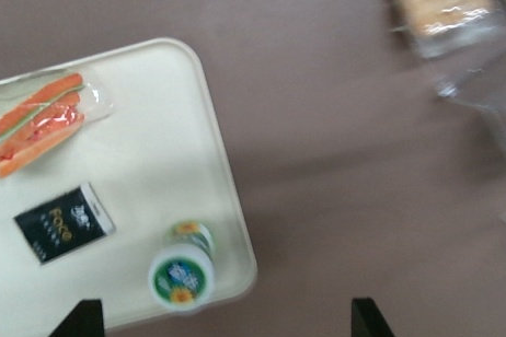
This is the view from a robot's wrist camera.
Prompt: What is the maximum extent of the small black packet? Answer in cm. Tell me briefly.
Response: The object referred to as the small black packet is roughly 7.6 centimeters long.

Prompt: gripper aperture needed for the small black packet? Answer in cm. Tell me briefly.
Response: The width across the small black packet works out to 5.1 centimeters.

